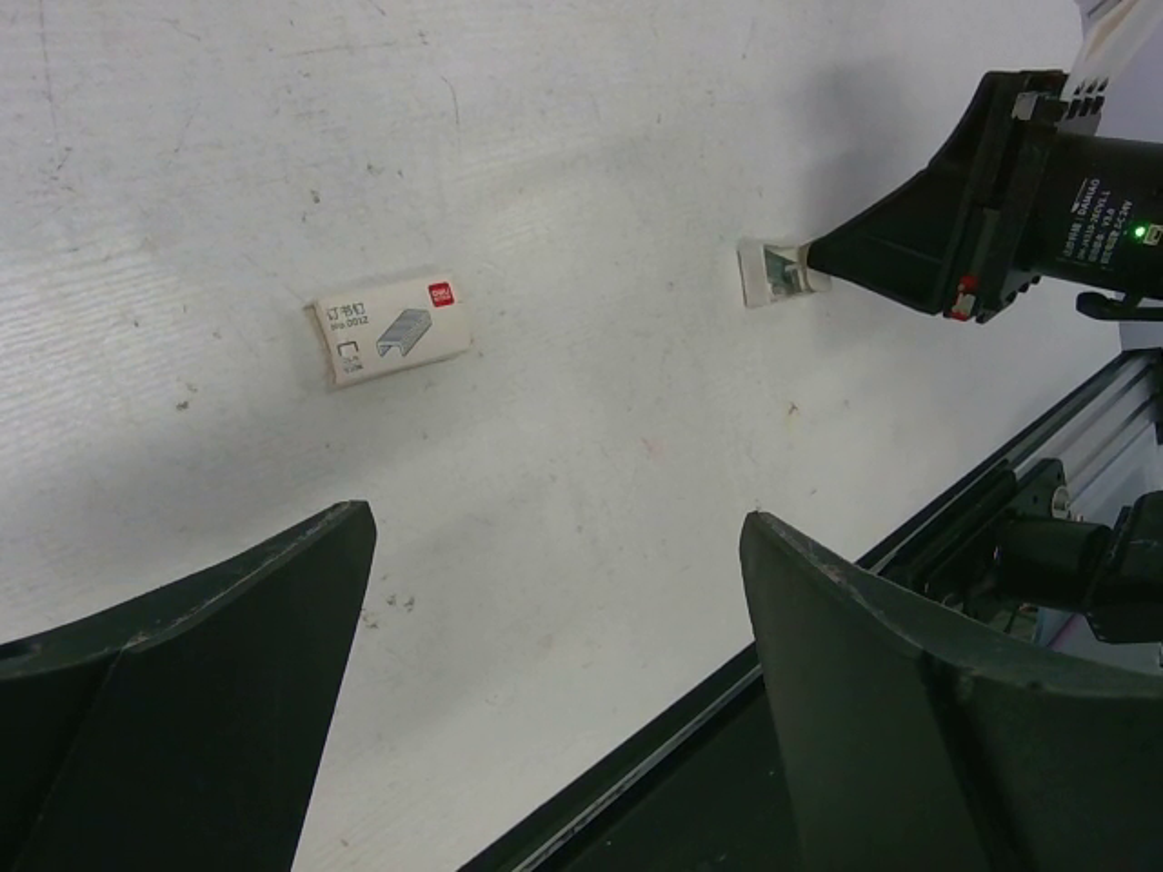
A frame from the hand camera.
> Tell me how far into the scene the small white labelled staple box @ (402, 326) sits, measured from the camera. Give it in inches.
Approximately 10.0 in.
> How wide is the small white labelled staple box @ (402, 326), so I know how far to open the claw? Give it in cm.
Maybe 2.9 cm.
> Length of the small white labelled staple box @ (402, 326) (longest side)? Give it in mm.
That's around 52 mm.
